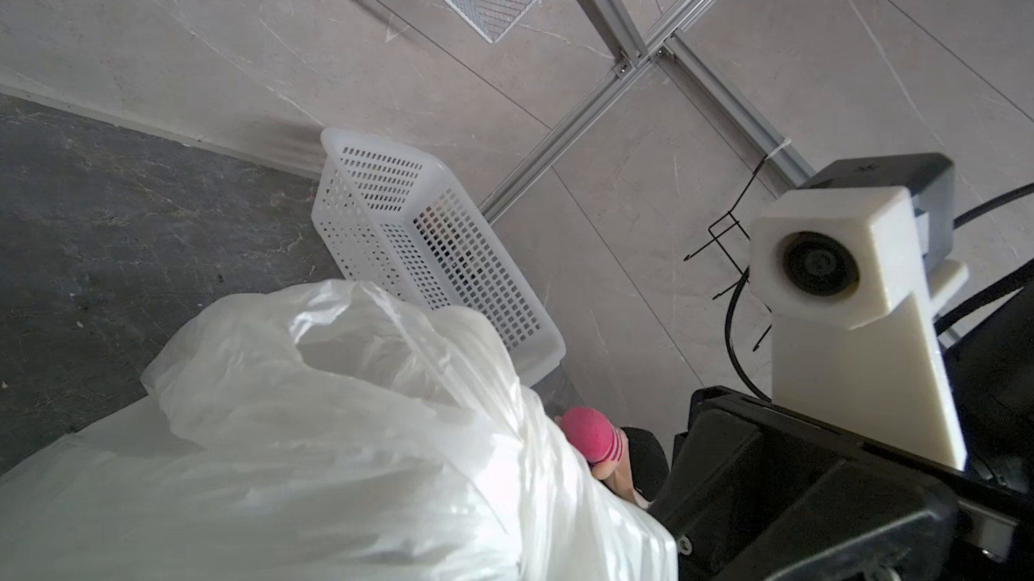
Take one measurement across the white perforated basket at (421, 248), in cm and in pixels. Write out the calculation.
Actual size ≈ 34.5 cm
Edge pixels: (321, 177), (546, 309)
Size in pixels = sqrt((546 - 321)^2 + (309 - 177)^2) = 261 px
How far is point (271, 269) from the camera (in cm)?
48.4
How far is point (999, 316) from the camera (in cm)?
15.3
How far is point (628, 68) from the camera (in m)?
0.844
